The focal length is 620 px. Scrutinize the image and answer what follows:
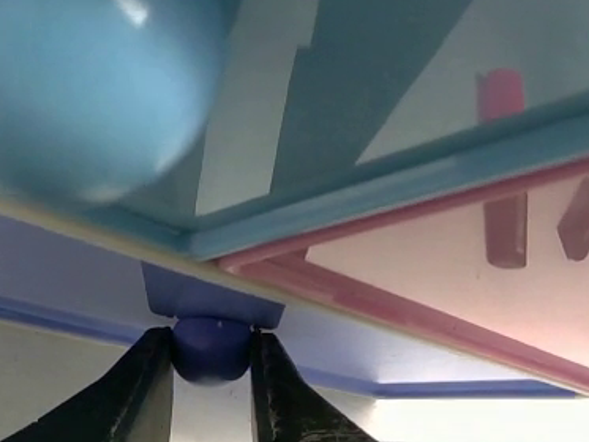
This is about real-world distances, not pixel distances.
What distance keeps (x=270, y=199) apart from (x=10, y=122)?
45mm

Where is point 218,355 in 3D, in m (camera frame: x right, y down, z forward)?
(-0.017, 0.030, 0.133)

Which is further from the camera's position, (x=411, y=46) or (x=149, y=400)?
(x=149, y=400)

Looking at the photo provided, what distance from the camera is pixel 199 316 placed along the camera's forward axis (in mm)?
139

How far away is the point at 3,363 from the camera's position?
0.14 m

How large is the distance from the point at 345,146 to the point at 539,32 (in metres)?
0.02

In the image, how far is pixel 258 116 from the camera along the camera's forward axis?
71mm

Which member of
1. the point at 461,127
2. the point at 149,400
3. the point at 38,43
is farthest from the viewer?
the point at 149,400

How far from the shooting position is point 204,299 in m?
0.13

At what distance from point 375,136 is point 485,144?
1.3 centimetres

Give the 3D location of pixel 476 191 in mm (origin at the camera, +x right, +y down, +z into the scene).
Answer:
(22, -3, 79)

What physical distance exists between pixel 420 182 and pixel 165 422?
78 mm

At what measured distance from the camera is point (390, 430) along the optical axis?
0.800 feet

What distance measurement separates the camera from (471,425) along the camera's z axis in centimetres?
28.8

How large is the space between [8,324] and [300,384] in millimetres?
82

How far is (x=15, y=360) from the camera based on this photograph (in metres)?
0.14

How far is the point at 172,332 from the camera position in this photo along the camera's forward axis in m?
0.14

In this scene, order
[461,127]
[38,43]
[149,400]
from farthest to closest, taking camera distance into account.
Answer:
[149,400] → [461,127] → [38,43]

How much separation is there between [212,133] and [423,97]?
0.079ft

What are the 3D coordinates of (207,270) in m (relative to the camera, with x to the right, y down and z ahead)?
(-0.014, 0.008, 0.100)

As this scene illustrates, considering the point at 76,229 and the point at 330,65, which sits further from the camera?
the point at 76,229

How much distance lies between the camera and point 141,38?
0.160ft

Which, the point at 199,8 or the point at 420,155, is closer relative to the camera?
the point at 199,8
